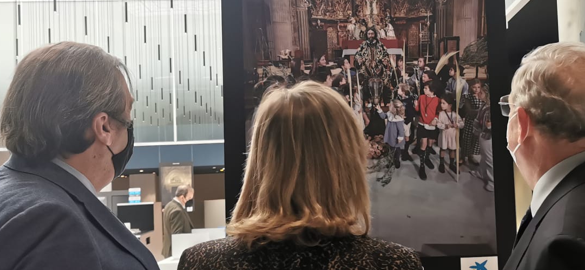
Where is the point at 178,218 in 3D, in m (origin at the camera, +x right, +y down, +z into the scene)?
(-1.42, 1.05, 8.26)

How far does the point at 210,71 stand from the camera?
13.2 meters

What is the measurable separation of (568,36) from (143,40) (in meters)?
9.54

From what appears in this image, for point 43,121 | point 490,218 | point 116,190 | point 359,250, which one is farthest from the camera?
point 116,190

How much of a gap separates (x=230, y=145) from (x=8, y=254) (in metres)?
1.14

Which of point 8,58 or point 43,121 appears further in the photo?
point 8,58

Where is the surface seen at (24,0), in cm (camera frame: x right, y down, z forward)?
(-530, -267, 1344)

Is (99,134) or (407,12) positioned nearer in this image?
(99,134)

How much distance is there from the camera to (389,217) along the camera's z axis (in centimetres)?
226

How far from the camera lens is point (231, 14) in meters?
2.25

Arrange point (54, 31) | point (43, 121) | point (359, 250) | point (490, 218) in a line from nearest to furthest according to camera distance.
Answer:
point (359, 250), point (43, 121), point (490, 218), point (54, 31)

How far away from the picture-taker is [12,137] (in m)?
1.33

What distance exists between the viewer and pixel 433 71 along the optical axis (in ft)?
7.41

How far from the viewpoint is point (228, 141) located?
7.29ft

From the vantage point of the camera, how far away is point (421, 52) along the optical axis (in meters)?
2.26

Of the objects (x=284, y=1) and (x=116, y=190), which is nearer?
(x=284, y=1)

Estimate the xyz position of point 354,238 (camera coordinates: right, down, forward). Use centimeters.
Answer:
(11, 18, 113)

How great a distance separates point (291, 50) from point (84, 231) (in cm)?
122

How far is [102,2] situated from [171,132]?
2.98m

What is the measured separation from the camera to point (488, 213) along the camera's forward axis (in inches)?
88.7

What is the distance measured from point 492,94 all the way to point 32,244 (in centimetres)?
164

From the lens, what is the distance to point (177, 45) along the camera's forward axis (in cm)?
1309

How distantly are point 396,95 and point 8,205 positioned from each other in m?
1.41
